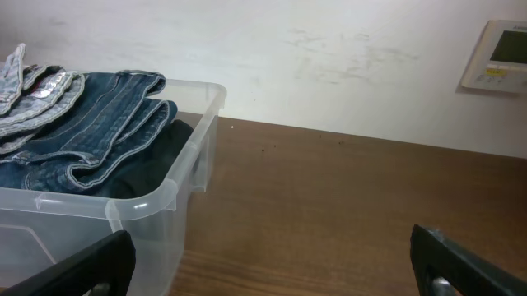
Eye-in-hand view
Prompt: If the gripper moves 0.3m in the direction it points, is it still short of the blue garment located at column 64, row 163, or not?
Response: No

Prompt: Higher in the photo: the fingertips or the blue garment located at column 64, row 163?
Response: The blue garment located at column 64, row 163

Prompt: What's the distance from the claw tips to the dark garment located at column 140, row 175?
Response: 0.196m

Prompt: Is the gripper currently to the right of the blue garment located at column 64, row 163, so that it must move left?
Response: Yes

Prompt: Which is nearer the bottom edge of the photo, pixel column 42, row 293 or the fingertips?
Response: Pixel column 42, row 293

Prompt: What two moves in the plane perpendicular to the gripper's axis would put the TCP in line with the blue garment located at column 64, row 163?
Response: 0.159m to the left, 0.029m down

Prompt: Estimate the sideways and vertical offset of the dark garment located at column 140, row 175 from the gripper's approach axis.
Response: 0.116m to the left, 0.059m down

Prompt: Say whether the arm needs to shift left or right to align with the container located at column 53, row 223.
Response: Left

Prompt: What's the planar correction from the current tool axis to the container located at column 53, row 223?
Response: 0.143m to the left, 0.052m down

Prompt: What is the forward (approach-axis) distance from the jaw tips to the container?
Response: 0.071m

